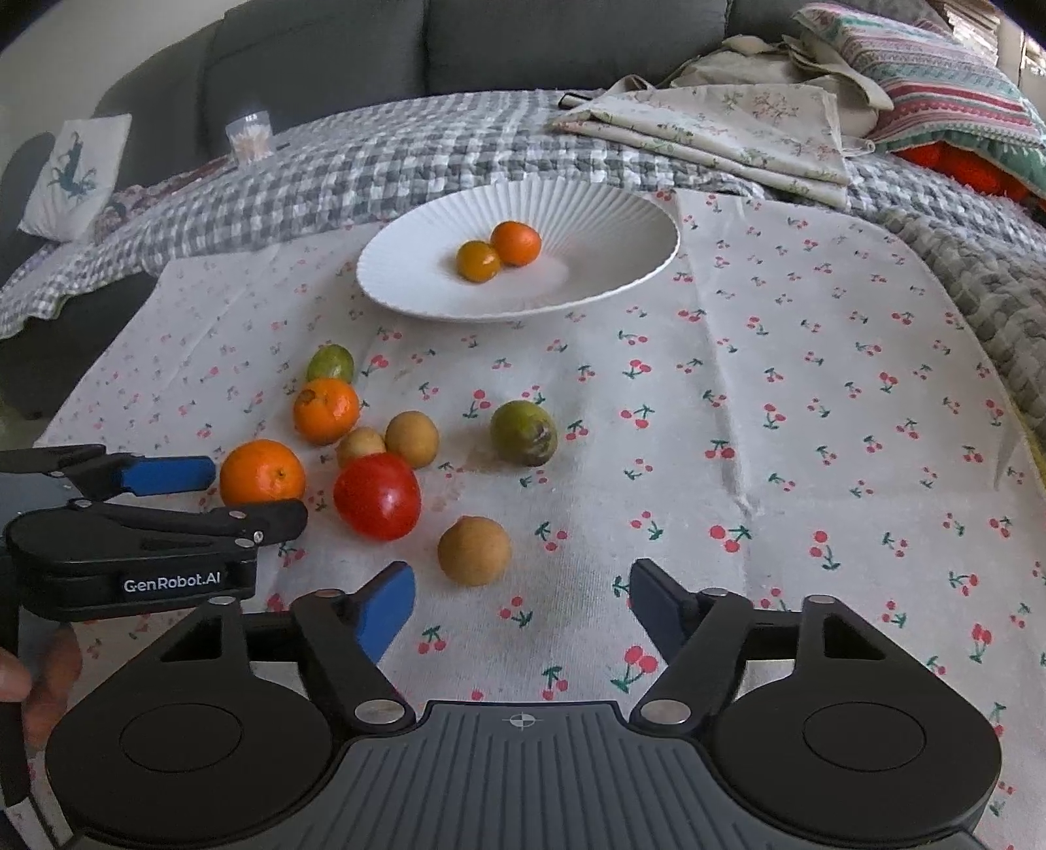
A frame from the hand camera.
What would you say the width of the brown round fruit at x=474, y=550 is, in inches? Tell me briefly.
Close to 1.1 inches.
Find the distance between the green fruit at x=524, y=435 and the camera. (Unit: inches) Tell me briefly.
Maybe 8.2 inches.
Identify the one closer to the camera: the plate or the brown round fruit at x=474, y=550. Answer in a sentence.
The brown round fruit is closer to the camera.
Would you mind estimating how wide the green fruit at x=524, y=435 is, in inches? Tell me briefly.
Best guess: 1.2 inches.
